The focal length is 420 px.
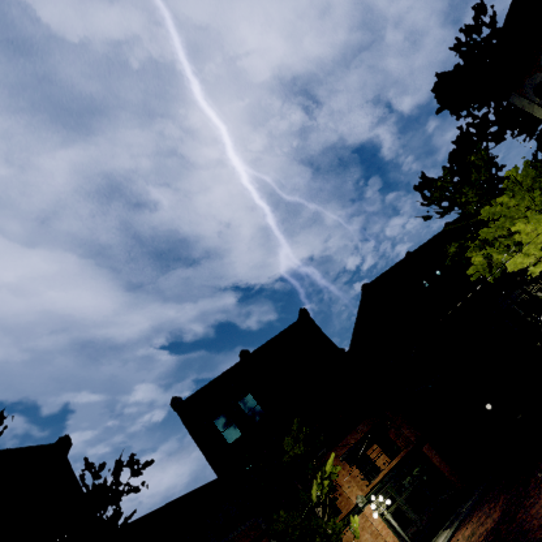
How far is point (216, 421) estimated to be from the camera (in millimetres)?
26520

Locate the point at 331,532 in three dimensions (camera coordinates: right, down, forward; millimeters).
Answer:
(2960, 12218, 19376)

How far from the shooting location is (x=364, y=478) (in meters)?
22.9

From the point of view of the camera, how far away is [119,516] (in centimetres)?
1291

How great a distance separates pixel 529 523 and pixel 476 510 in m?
8.53

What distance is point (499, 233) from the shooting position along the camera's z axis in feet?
44.1

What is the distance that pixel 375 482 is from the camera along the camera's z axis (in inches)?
929

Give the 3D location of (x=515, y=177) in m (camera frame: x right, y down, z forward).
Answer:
(7.93, -3.02, 12.51)

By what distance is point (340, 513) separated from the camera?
75.2ft

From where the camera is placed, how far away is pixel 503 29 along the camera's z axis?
11225 mm

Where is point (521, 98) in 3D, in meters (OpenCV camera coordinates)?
(7.81, -5.36, 11.97)

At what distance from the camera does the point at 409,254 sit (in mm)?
32899

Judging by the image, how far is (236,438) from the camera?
2579 centimetres
